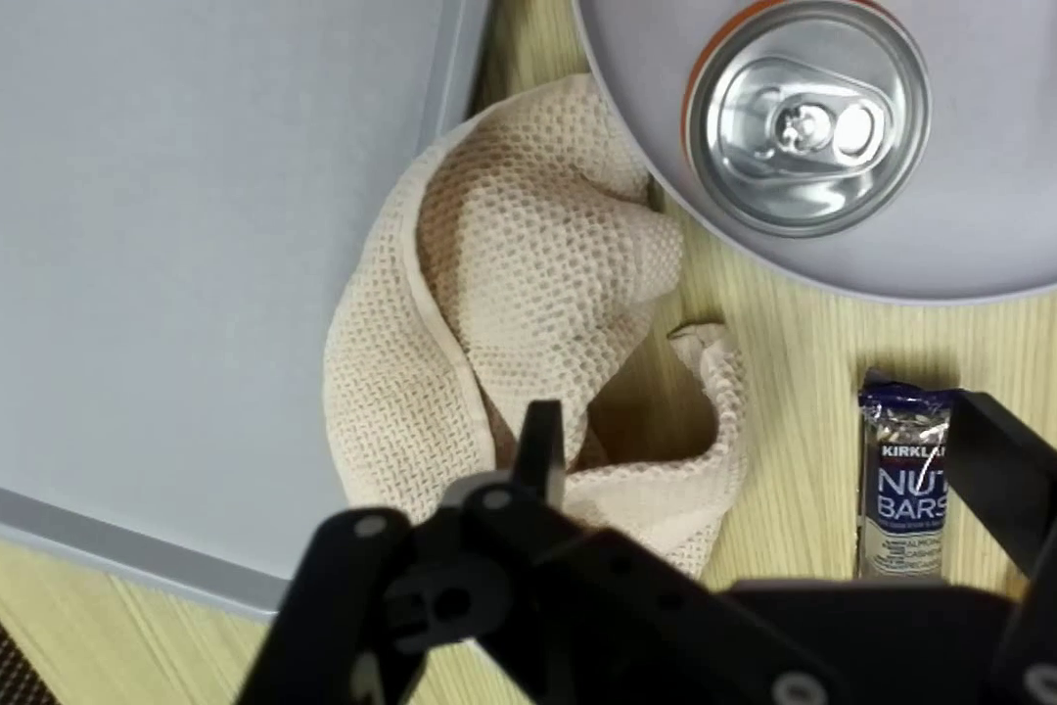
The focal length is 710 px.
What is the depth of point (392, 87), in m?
0.270
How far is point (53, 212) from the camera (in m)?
0.312
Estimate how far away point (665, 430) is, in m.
0.327
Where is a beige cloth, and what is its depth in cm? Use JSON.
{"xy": [521, 262], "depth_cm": 25.2}
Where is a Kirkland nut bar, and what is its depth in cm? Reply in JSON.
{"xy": [903, 488], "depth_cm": 30.2}
